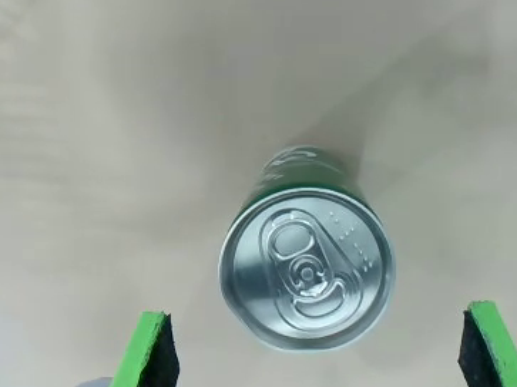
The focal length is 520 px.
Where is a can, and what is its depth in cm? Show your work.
Pixel: (308, 262)
Edges: (240, 215), (388, 300)
Size in the image = sqrt((388 - 240)**2 + (300 - 215)**2) = 171 px
Physical size ~ 5.1 cm
Depth = focal length * physical size / size in the image = 520 * 5.1 / 171 = 15.5 cm
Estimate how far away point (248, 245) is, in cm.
14.9
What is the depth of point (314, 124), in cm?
27.4
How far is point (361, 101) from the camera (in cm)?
27.1
